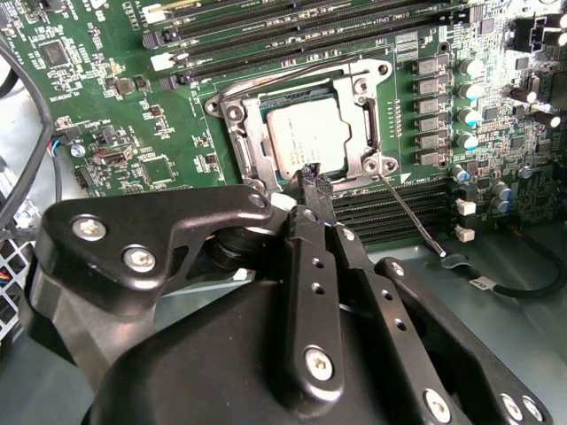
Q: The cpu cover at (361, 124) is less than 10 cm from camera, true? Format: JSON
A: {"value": false}
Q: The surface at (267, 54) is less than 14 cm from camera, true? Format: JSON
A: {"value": false}
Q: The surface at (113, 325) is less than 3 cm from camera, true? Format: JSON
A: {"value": false}
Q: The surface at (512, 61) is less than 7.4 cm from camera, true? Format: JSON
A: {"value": false}
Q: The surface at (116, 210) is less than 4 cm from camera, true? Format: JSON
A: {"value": false}
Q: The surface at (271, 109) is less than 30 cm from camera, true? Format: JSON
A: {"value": true}
